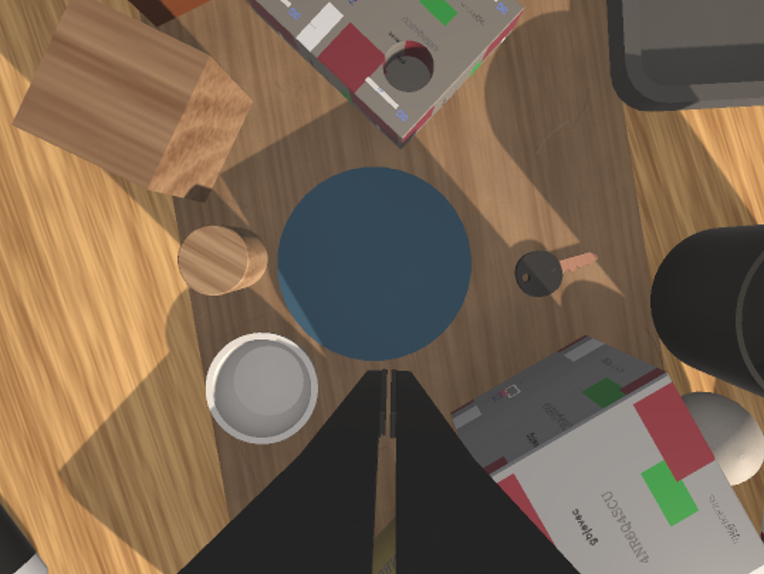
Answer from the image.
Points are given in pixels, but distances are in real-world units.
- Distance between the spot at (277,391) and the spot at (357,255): 8 centimeters
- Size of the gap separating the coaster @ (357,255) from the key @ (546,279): 2 centimeters
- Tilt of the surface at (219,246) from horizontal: 0 degrees
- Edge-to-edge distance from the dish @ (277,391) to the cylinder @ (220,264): 2 centimeters
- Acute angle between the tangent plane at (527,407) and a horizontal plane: 90 degrees
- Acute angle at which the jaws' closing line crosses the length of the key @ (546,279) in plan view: 37 degrees
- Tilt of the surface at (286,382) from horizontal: 0 degrees
